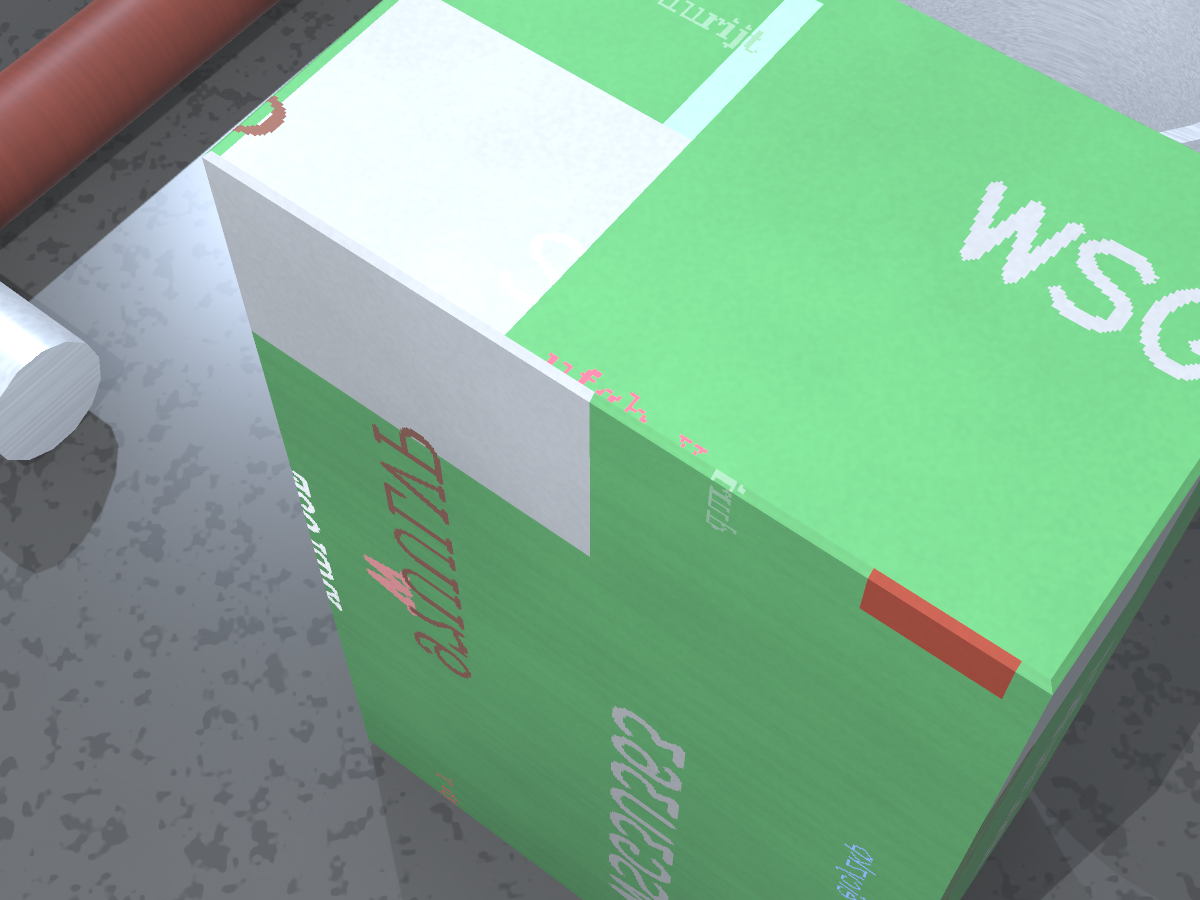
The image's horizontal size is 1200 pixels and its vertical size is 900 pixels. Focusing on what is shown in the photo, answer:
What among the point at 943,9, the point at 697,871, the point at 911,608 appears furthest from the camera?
the point at 943,9

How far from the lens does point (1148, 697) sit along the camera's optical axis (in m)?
0.32

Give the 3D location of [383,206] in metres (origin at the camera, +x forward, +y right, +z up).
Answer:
(0.174, -0.022, 0.024)

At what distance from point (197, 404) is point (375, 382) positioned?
0.17 m

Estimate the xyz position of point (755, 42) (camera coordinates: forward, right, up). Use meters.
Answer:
(0.187, 0.017, 0.044)

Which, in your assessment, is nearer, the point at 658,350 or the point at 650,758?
the point at 658,350

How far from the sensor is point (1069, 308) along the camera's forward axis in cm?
16.8

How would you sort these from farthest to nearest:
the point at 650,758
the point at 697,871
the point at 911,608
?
the point at 697,871
the point at 650,758
the point at 911,608

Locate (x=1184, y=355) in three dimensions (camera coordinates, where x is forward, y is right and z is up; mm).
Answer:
(165, 56, 9)

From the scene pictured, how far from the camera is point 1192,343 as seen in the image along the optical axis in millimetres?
166

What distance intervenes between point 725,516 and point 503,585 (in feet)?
0.18

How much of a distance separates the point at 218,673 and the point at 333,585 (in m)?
0.07

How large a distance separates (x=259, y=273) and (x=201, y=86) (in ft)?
0.72

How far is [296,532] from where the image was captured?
0.33m

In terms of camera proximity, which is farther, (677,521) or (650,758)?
(650,758)

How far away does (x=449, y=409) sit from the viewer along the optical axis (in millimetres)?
185

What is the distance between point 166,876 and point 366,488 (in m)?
0.12

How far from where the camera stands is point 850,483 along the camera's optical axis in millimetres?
158

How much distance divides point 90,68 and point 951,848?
26.3 cm

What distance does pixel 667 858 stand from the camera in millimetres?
249

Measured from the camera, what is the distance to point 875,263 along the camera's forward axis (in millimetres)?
171

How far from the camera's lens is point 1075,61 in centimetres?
36.6
